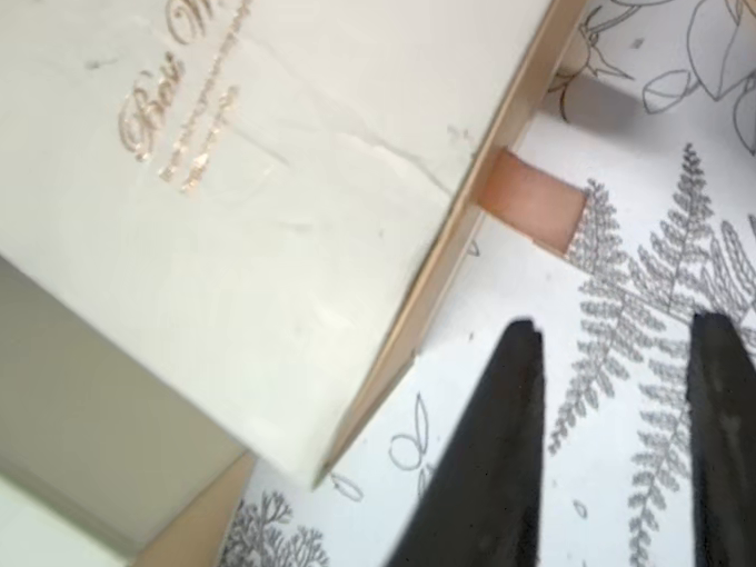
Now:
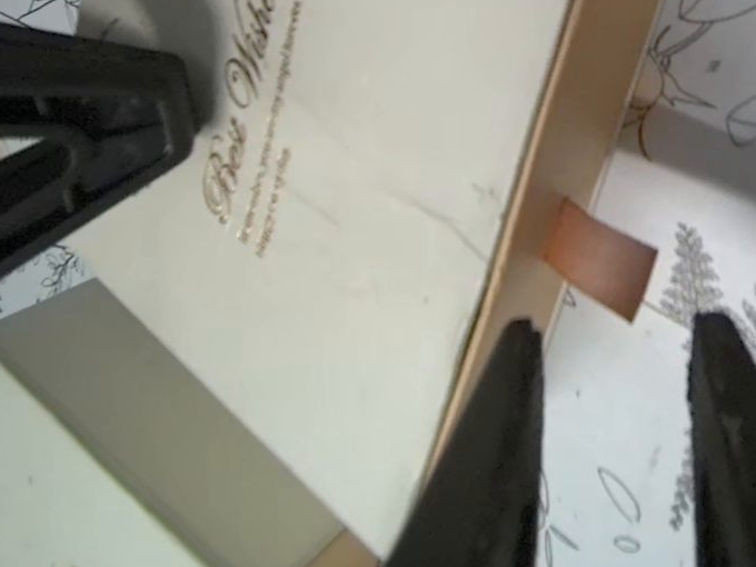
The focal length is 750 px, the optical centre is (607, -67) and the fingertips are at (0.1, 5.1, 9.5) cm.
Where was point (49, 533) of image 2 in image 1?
out of view
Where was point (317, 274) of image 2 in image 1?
[254, 210]
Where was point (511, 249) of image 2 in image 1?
[472, 187]
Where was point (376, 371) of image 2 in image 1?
[316, 302]
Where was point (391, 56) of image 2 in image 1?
[374, 5]
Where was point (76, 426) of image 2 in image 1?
out of view
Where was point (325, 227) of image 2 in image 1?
[270, 165]
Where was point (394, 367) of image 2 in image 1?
[335, 299]
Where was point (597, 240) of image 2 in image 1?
[532, 185]
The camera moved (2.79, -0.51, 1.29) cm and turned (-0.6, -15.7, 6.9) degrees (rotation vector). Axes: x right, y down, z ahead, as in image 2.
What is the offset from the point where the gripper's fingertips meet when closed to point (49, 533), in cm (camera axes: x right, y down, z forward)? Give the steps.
In image 1: out of view, so can't triangulate
Estimated depth ~ 15.0 cm
Right of the camera ~ -11.2 cm
Down from the camera ~ 11.2 cm
Offset = (right, down, depth) - fingertips = (-11.2, 11.2, 15.0) - (0.1, 5.1, 9.5) = (-11.3, 6.1, 5.5) cm
Between the fingers? no
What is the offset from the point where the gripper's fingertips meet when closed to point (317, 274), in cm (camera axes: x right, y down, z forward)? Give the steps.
In image 1: (254, 210)
Lens distortion: small
Corrected for the turn = (254, 210) rotated by (0.6, 15.7, -6.9) degrees = (513, 205)
Parallax in x = 513 - 317 = 196 px
Pixels from centre = 513 - 607 = -94 px
Depth = (focal length * move right - pixels from centre * move ahead) / parallax = (750 * 2.79 - (-94) * 1.29) / 196 = (2092.5 - (-121.26)) / 196 = 2213.76 / 196 = 11.3 cm
Right of the camera ~ -4.4 cm
Down from the camera ~ 4.8 cm
Offset = (right, down, depth) - fingertips = (-4.4, 4.8, 11.3) - (0.1, 5.1, 9.5) = (-4.5, -0.3, 1.8) cm
Between the fingers? no
